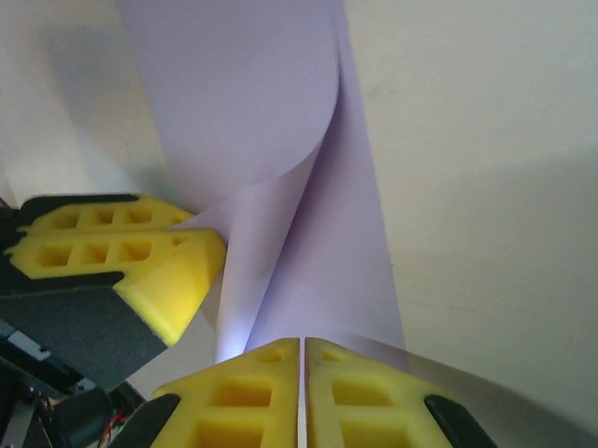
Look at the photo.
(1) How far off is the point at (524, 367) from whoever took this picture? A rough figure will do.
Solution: The point at (524, 367) sits about 7 cm away.
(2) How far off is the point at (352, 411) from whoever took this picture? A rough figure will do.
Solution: The point at (352, 411) sits about 6 cm away.
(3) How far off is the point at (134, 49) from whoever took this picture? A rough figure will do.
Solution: The point at (134, 49) sits about 14 cm away.
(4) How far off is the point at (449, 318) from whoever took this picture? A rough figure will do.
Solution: The point at (449, 318) sits about 8 cm away.
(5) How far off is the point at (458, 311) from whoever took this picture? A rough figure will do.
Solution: The point at (458, 311) sits about 8 cm away.
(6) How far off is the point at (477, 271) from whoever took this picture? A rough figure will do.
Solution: The point at (477, 271) sits about 7 cm away.
